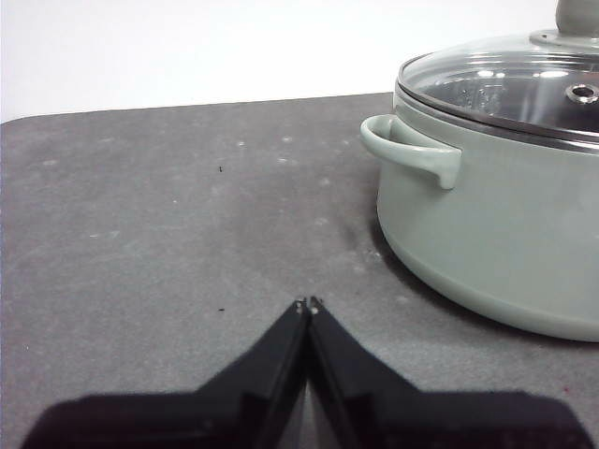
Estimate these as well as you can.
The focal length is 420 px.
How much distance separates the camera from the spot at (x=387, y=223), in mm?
About 326 mm.

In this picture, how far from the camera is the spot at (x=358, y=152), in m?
About 0.544 m.

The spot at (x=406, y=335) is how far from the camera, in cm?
About 28.4 cm.

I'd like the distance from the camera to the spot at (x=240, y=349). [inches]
About 10.9 in.

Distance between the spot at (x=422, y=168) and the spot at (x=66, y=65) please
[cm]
About 66.2 cm.

